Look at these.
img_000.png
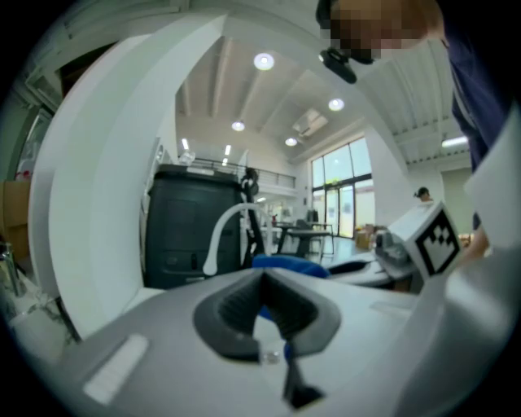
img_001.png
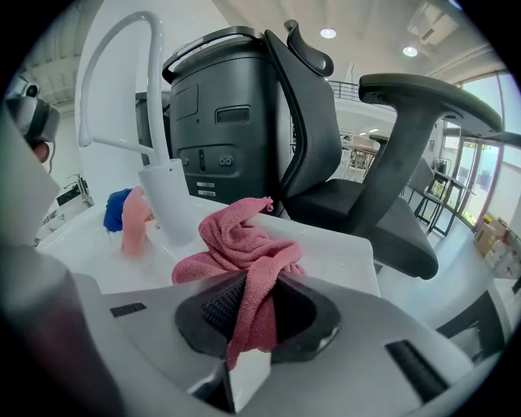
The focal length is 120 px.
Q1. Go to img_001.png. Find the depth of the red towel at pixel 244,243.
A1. 12 centimeters or so.

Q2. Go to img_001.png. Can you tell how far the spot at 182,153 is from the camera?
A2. Roughly 47 centimeters from the viewpoint.

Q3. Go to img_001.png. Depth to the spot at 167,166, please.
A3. I'd say 11 centimeters.

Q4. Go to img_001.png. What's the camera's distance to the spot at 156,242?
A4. About 16 centimeters.

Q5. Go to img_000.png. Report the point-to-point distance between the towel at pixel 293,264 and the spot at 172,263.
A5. Around 63 centimeters.

